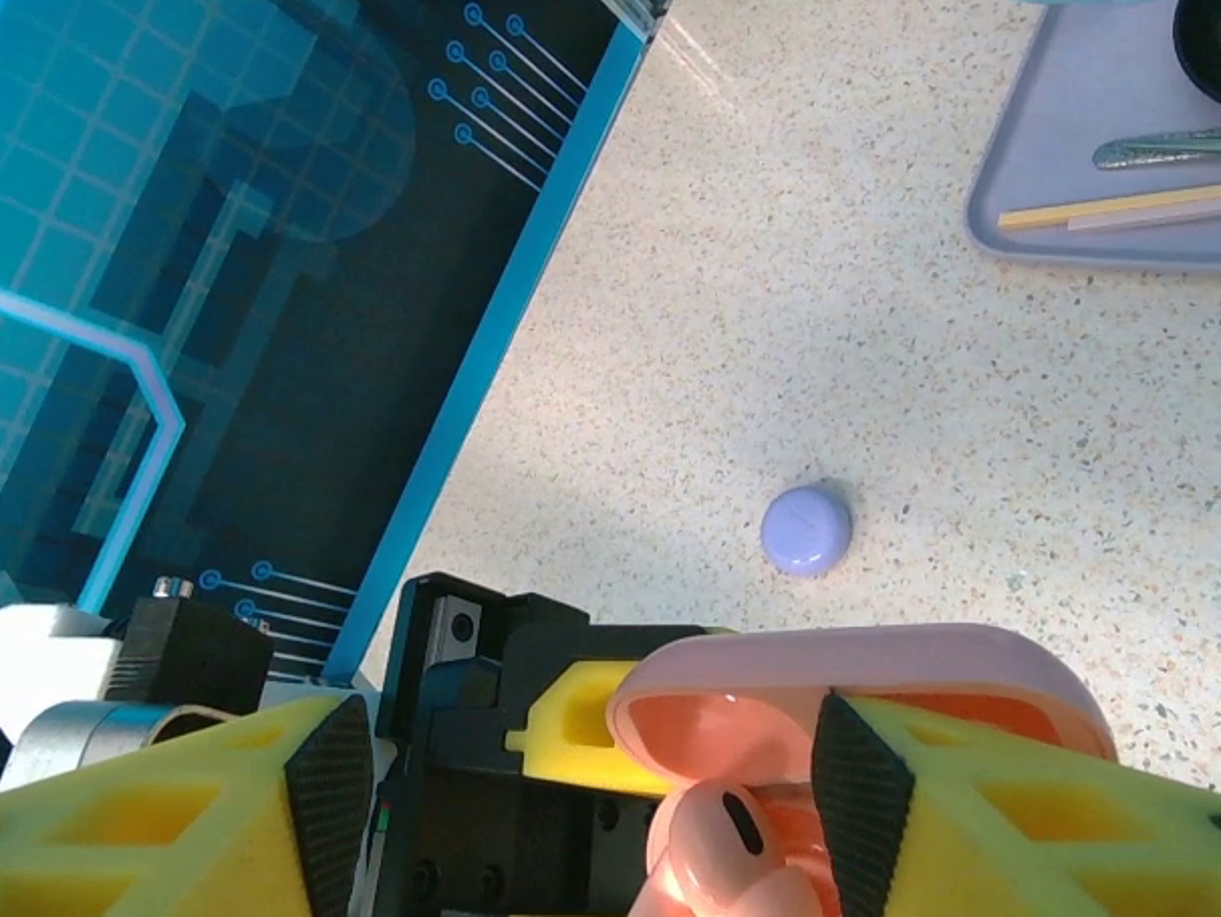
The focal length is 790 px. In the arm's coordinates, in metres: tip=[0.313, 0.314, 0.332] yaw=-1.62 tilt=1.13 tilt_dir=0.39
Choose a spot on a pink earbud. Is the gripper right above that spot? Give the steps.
Pink earbud: pixel (718, 865)
Going straight down, the gripper lands at: (695, 752)
Error right in the image ≈ -0.002 m
Error up in the image ≈ -0.014 m
Image right, in the arm's axes = (cos(yaw), sin(yaw)) = (cos(-1.62), sin(-1.62)) = (-0.049, -0.999)
Image up, in the arm's axes = (-sin(yaw), cos(yaw)) = (0.999, -0.049)
Move = error right × image right + error up × image up = -0.002 × (-0.049, -0.999) + (-0.014) × (0.999, -0.049) = (-0.014, 0.003) m
New position = tip + move = (0.313, 0.314) + (-0.014, 0.003) = (0.299, 0.317) m
Length of the move = √((-0.014)² + 0.003²) = 0.014 m
Lined up (within 0.02 m)? 0.014 < 0.02, so yes
